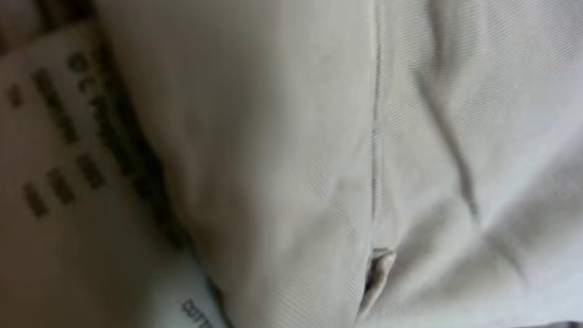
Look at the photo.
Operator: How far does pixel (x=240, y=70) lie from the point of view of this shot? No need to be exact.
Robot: 93 millimeters
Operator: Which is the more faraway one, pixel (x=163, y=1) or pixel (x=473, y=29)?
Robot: pixel (x=473, y=29)
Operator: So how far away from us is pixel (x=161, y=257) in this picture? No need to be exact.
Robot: 86 millimeters
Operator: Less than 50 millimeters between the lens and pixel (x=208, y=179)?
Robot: no
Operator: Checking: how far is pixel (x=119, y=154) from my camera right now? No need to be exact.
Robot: 89 millimeters
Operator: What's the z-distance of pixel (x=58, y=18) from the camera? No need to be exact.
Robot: 93 millimeters
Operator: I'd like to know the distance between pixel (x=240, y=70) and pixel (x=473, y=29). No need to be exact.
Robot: 84 millimeters
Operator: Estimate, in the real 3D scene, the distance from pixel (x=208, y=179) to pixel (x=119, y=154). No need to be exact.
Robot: 20 millimeters
